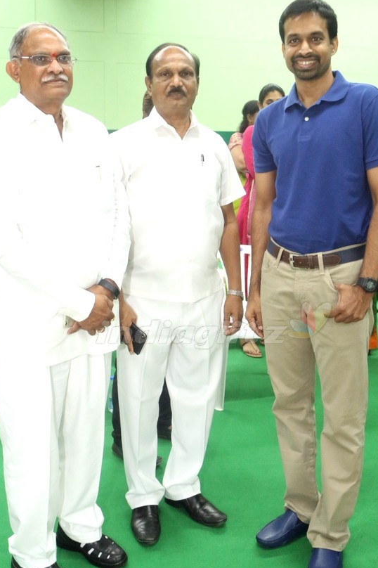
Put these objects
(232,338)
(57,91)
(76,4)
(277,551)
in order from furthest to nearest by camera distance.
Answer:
(76,4), (232,338), (277,551), (57,91)

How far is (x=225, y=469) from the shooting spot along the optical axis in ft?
8.52

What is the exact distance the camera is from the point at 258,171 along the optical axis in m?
2.03

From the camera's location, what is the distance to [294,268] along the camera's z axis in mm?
1844

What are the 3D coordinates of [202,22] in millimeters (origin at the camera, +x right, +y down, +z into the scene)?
(145, -2753, 6288)

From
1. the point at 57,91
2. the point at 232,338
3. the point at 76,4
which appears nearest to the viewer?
the point at 57,91

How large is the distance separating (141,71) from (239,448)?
4.57 m

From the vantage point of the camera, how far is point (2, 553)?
2048mm

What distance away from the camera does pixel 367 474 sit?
2.58 meters

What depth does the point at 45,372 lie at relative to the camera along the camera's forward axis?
1.74m

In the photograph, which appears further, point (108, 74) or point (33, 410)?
point (108, 74)

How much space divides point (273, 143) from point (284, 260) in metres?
0.36

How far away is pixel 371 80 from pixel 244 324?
184 inches

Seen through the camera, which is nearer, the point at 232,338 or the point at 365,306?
the point at 365,306

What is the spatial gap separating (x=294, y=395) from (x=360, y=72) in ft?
19.6

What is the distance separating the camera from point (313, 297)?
1.80 meters

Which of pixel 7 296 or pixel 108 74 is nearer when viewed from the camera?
pixel 7 296

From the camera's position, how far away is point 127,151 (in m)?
1.96

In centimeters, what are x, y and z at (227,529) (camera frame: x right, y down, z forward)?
(13, 85, 220)

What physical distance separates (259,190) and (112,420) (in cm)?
135

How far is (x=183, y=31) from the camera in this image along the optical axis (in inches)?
246

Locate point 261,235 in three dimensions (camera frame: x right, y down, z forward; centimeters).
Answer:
(24, -17, 205)

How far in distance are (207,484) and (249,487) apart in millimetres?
167
